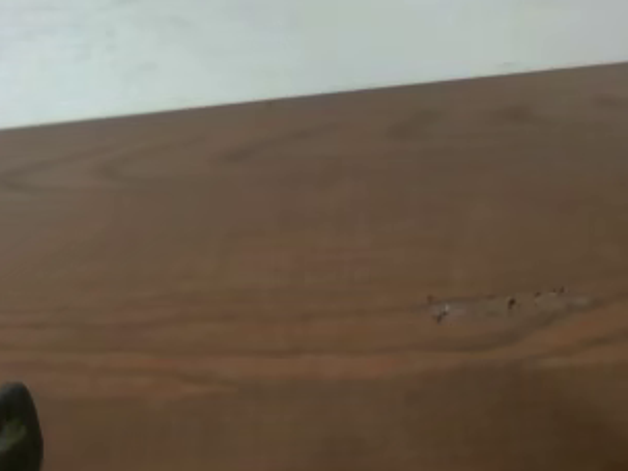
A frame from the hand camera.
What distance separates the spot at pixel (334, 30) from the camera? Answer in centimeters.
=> 58.7cm
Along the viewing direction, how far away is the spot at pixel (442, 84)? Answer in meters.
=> 0.598m
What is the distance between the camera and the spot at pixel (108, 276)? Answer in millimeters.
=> 436mm
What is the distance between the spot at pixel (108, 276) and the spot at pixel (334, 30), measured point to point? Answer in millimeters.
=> 296mm
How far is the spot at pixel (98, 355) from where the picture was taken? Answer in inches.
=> 14.8in
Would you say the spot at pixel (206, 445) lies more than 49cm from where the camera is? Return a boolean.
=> false
